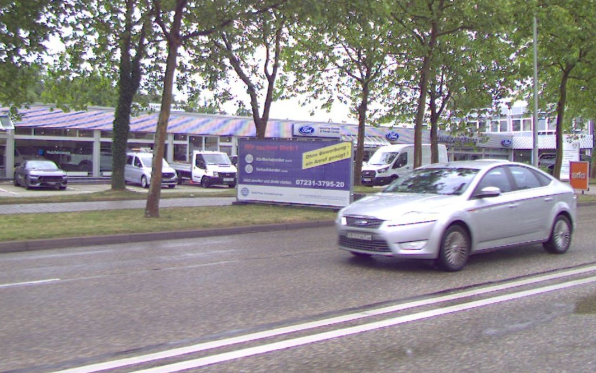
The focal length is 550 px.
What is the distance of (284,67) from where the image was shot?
2569 cm

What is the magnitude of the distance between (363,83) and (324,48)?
2.62 metres

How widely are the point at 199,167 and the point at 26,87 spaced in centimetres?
1245

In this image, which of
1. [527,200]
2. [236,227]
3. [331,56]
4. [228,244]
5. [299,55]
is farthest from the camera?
[331,56]

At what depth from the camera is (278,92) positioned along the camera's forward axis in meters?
27.8

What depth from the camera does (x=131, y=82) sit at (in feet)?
59.3

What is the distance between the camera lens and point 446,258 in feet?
27.9

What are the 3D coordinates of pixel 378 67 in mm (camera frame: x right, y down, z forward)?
(4457, -6452, 31653)

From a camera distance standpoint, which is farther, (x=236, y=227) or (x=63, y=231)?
(x=236, y=227)

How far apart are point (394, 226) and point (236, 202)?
829 cm

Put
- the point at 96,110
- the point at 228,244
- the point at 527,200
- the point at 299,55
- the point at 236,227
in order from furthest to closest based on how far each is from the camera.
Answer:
the point at 96,110 → the point at 299,55 → the point at 236,227 → the point at 228,244 → the point at 527,200

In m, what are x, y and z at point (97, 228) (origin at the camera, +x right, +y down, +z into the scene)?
(-4.00, 0.82, 10.68)

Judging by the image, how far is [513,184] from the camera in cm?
875

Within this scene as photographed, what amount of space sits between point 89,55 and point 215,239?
1195 cm

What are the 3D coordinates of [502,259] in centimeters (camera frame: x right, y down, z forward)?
(291, 99, 853)

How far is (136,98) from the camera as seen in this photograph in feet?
71.5

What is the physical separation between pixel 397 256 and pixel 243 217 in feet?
17.3

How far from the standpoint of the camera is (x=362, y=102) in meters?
26.0

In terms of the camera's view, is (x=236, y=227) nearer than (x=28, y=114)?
Yes

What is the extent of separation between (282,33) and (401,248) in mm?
16882

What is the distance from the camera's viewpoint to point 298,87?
2704 cm

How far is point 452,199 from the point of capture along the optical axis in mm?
8394

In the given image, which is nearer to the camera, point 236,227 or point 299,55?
point 236,227
